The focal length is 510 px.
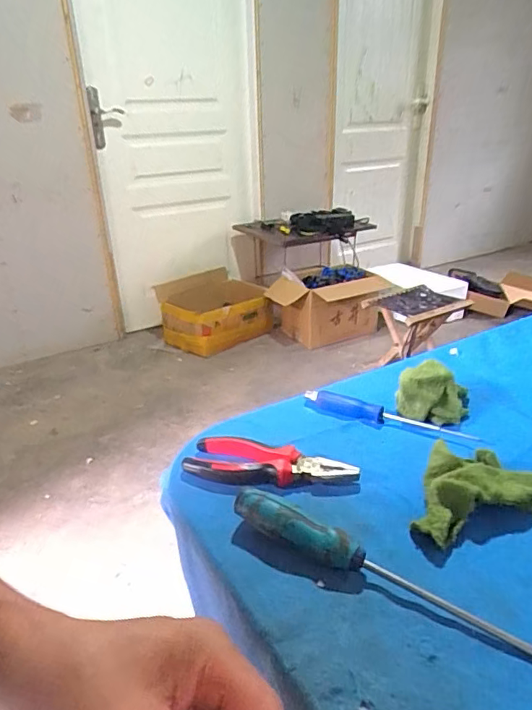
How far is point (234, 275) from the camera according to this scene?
251.0 centimetres

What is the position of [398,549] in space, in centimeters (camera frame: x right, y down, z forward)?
(10.3, 15.0, 39.2)

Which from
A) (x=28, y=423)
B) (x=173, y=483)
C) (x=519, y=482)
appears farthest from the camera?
(x=28, y=423)

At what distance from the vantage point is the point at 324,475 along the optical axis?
0.457 meters

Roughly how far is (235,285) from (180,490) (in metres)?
1.991

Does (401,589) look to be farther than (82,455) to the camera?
No

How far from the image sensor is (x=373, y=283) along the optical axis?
6.934 feet

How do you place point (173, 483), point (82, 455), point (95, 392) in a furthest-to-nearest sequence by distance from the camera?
1. point (95, 392)
2. point (82, 455)
3. point (173, 483)

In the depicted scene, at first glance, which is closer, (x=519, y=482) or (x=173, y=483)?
(x=519, y=482)

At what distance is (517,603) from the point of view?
1.141ft

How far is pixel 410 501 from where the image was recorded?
43.2cm

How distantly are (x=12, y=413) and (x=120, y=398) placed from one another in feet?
1.223

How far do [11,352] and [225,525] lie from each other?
196.1 centimetres

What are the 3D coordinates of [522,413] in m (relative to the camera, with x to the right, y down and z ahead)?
(0.285, 0.065, 0.561)

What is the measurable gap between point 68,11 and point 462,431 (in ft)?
6.883

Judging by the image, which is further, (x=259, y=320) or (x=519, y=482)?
(x=259, y=320)

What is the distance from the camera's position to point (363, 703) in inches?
11.38

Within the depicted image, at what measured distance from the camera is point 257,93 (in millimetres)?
2189

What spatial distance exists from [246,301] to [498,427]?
1.729 metres

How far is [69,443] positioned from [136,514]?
43.8cm

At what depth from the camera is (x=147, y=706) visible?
0.217 metres

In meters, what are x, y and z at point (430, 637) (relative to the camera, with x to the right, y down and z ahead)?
(0.106, 0.182, 0.326)

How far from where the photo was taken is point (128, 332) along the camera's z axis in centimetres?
241.3
